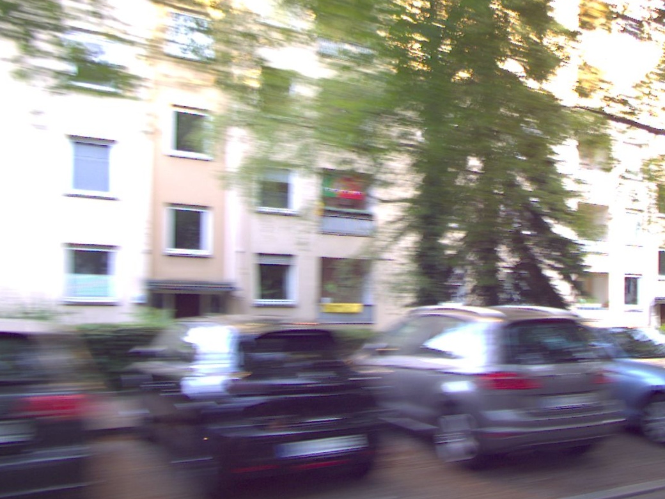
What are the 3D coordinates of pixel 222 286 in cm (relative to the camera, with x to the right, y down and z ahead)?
(-330, 110, 1955)

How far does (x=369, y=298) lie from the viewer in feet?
69.8

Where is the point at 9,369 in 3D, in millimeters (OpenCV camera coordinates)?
(-2125, 775, 4374)

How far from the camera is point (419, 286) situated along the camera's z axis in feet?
47.2

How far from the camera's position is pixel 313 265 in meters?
20.4

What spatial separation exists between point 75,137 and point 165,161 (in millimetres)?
2355

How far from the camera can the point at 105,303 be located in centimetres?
1788

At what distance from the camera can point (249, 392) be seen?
4831mm

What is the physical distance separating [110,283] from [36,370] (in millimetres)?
14350

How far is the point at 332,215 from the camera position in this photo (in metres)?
20.9

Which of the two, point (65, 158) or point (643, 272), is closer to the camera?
point (65, 158)

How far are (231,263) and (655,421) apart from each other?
14235mm

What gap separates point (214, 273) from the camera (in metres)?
19.4

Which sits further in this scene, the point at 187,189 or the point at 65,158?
the point at 187,189

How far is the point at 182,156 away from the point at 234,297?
424cm

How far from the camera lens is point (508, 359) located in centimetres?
577

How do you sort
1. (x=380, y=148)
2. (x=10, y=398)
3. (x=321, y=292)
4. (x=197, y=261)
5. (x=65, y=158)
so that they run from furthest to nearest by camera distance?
(x=321, y=292) > (x=197, y=261) > (x=65, y=158) > (x=380, y=148) > (x=10, y=398)

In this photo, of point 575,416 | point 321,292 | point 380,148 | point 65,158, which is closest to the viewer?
point 575,416

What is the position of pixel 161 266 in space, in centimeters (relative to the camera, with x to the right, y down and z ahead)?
(-488, 51, 1884)

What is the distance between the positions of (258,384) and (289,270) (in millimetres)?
15368

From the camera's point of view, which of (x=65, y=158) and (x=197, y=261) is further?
(x=197, y=261)

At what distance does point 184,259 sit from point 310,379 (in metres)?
14.7

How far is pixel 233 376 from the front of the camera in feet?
16.4
